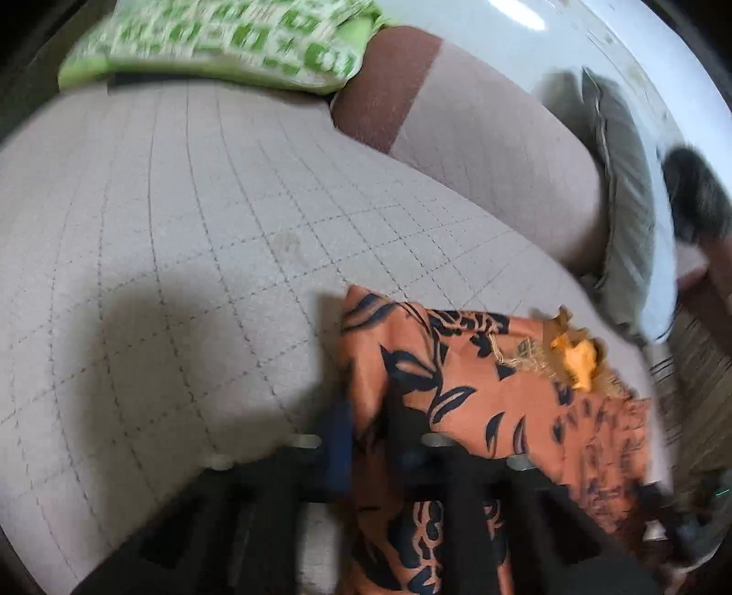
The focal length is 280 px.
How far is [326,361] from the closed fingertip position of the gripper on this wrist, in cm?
2.4

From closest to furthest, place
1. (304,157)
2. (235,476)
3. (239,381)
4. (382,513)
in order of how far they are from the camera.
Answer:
(235,476)
(382,513)
(239,381)
(304,157)

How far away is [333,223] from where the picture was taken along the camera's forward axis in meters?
0.21

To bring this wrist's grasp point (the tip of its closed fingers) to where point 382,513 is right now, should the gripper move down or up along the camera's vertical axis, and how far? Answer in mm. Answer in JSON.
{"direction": "down", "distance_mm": 40}

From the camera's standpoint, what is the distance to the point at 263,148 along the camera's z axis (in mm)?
229

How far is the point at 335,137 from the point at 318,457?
35.9 centimetres

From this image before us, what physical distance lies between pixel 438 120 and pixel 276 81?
0.858ft

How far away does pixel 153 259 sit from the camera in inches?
4.88

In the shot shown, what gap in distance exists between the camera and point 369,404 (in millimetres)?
107

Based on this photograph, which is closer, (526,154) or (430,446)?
(430,446)

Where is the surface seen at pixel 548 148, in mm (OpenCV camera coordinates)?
(352, -317, 382)

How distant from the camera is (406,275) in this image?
0.682 feet

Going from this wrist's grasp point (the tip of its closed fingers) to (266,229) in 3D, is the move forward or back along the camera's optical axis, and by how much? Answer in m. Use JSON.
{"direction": "forward", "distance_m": 0.043}

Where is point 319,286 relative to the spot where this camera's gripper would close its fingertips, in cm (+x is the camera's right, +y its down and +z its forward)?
(-2.7, -5.1, 3.6)

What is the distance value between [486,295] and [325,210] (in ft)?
0.53

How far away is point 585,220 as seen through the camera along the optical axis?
1.400ft

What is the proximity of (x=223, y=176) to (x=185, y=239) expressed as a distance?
78 millimetres

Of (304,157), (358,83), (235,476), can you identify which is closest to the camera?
(235,476)

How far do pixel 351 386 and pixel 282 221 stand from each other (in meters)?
0.13

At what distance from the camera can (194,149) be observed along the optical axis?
0.19 m

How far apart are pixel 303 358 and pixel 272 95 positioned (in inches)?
15.55

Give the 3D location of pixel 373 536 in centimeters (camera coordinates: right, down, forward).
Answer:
(0.3, 8.5, 8.3)

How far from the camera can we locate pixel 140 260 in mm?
120

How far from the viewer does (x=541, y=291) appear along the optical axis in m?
0.33

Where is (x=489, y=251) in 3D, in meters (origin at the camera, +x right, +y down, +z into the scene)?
(0.150, -0.075, 0.309)

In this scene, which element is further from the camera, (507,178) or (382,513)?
(507,178)
